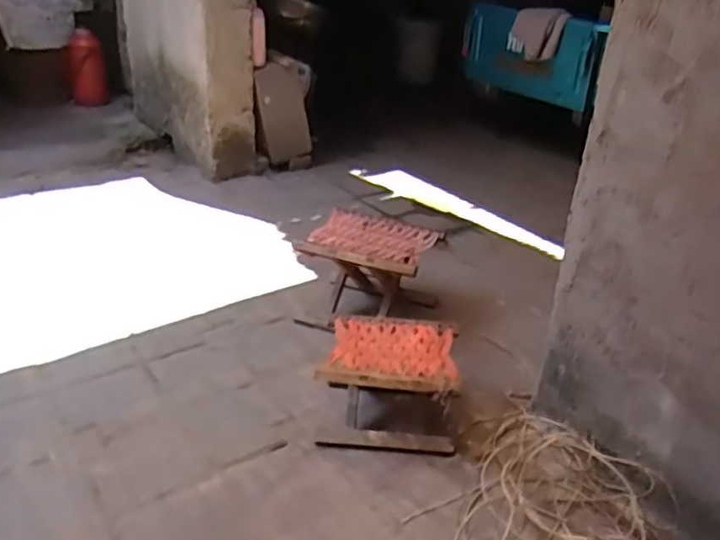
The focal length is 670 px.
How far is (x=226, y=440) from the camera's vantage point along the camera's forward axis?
1.392 m

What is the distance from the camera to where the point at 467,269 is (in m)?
2.075

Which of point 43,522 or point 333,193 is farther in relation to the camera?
point 333,193

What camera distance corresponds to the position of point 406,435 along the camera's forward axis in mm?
1388

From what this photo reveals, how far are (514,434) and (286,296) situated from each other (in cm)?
78.9

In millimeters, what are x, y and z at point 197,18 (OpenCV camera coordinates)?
(-606, -939, 2513)

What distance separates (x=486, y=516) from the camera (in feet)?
4.013

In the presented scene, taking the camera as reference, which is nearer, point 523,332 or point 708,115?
point 708,115

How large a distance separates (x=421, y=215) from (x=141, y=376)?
57.55 inches

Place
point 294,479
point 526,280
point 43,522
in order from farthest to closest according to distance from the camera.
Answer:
point 526,280, point 294,479, point 43,522

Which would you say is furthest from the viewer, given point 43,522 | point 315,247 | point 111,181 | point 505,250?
point 111,181

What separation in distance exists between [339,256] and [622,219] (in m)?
0.739

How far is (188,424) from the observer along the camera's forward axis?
4.673 ft

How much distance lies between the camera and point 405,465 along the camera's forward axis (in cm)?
134.9

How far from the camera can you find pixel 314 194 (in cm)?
270.9

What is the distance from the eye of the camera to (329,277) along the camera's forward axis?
6.702ft

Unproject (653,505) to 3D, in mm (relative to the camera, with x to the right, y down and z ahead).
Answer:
(548, 440, 1231)

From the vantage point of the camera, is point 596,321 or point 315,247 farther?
point 315,247

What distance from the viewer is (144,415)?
1434mm

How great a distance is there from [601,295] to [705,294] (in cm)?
19.7

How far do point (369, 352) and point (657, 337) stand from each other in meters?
0.547

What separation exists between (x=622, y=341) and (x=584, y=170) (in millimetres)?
328

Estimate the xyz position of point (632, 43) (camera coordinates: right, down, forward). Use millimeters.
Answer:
(434, -361, 1054)
